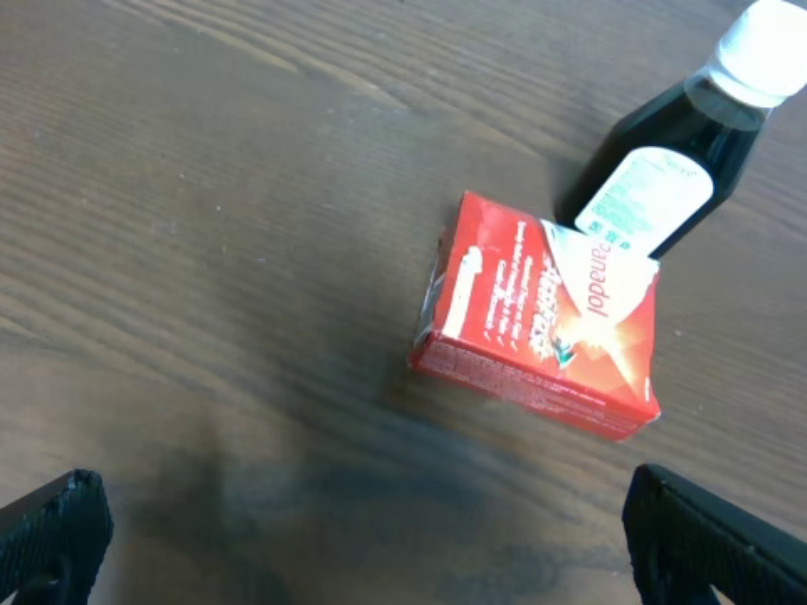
From fingertips to the red Panadol box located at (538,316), what's the distance? A rough figure will do. Reply in plain English.
Around 126 millimetres, I'd say.
If we only count the gripper's forward direction, how far is the white cap from the fingertips? A rough figure will do. Reply in plain English.
123 millimetres from the fingertips.
How much left-right adjustment before the fingers are lined up with the white cap? A rough figure will do. Reply in plain English.
Roughly 137 millimetres right.
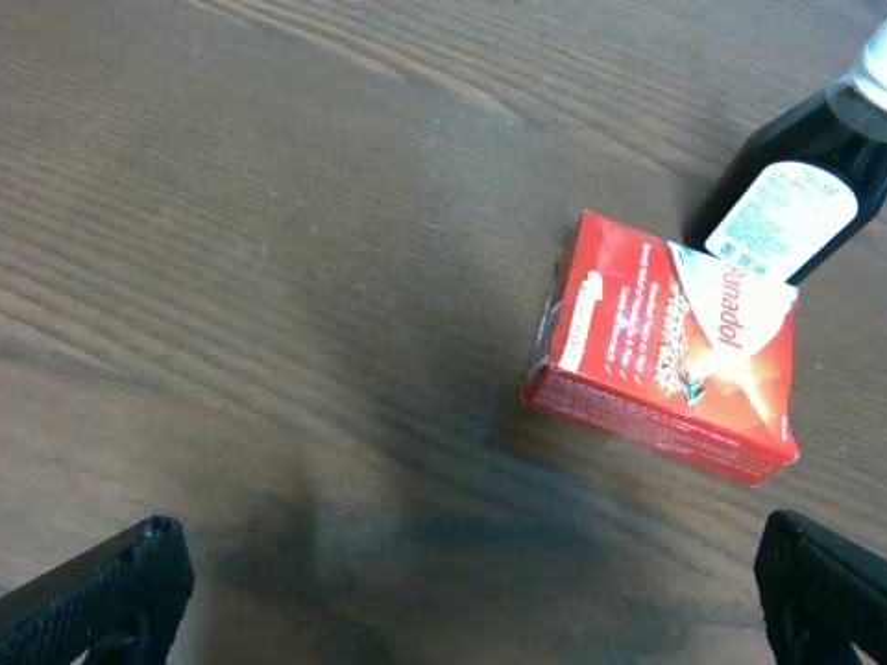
From fingertips to the dark white-capped bottle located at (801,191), what's the distance? A rough figure will do. Reply in plain English.
Around 188 millimetres, I'd say.
If we only count the gripper's forward direction, how far is the red Panadol box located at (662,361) from the fingertips? A rough figure will do. Reply in plain English.
100 millimetres from the fingertips.
How much left-right adjustment before the fingers are lined up with the red Panadol box? A rough figure will do. Reply in plain English.
Roughly 67 millimetres right.
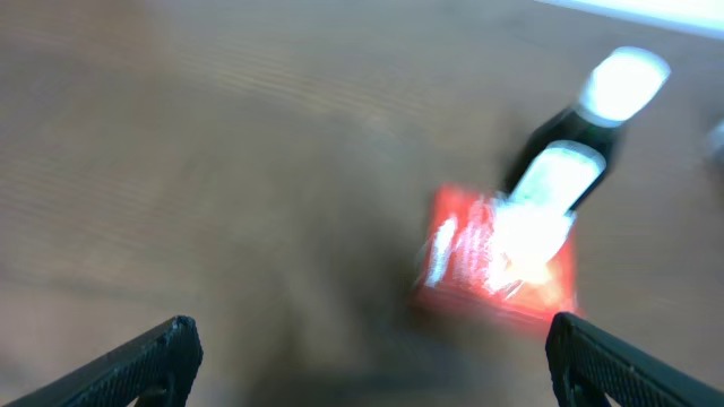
From fingertips to the dark white-capped bottle located at (561,167), what's the distance? A rough figure will do. Reply in plain English.
Around 187 millimetres, I'd say.
